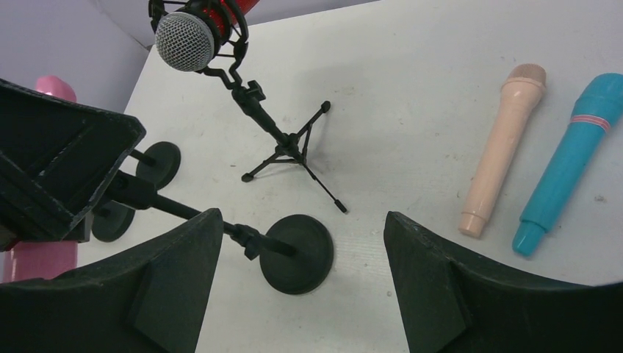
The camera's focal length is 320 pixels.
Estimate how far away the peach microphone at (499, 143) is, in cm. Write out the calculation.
Physical size ≈ 23.3 cm
Endpoints: (461, 232), (534, 64)
Size in pixels = √((534 - 461)² + (232 - 64)²) = 183 px
Distance from the camera = focal length × physical size / size in pixels = 320 × 23.3 / 183 = 40.7 cm
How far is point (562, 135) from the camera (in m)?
0.40
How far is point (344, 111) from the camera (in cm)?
54.0
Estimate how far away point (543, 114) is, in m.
0.41
